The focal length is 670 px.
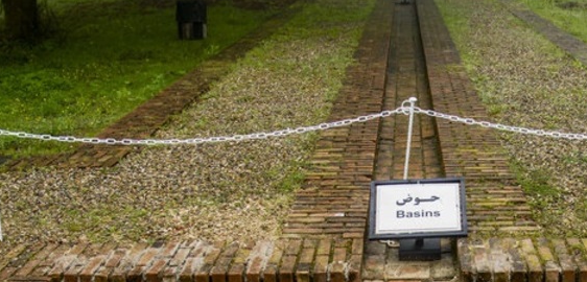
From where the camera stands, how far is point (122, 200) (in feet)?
18.7

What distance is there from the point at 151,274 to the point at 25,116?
5.62 meters

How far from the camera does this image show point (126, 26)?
15.9m

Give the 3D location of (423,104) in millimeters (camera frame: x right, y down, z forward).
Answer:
(1681, -463, 8434)

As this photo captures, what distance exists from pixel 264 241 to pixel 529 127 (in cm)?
357

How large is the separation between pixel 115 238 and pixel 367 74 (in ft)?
16.9

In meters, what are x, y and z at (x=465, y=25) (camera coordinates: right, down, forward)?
(3.62, -2.44, 13.61)

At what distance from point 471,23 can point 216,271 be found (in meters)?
11.1

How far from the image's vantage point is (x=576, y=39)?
39.5 feet

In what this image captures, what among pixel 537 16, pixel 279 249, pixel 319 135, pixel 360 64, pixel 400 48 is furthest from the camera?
pixel 537 16

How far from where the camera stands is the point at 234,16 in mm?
16860

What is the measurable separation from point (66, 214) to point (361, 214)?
228 cm

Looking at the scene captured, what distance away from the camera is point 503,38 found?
12.1m

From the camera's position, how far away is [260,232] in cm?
488

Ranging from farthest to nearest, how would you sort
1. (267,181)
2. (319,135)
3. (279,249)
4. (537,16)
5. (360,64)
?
1. (537,16)
2. (360,64)
3. (319,135)
4. (267,181)
5. (279,249)

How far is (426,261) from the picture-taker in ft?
14.5

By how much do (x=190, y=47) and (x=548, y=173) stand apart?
8939mm

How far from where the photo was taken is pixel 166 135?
7430 mm

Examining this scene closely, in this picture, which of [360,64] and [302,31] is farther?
[302,31]

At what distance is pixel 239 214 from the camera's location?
5.22 metres

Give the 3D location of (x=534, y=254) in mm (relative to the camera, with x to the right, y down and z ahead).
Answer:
(1528, 725, 4077)

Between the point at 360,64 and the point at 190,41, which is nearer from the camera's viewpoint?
the point at 360,64

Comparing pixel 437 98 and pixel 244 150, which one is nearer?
pixel 244 150
